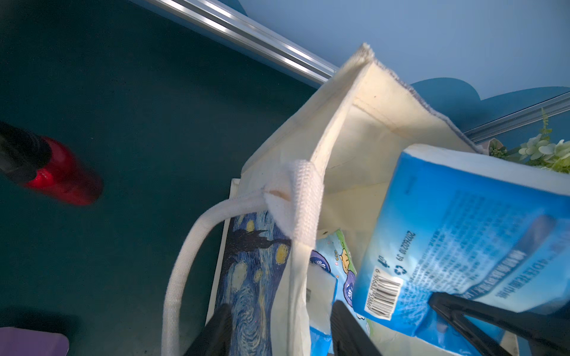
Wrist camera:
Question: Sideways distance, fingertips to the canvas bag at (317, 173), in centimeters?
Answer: 1.8 to the right

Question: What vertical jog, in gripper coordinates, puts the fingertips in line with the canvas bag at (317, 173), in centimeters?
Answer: 5.0 up

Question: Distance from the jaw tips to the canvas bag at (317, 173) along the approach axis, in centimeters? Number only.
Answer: 3.0

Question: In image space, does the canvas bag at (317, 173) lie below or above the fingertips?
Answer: above

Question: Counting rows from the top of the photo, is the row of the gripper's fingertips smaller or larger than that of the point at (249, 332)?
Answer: smaller

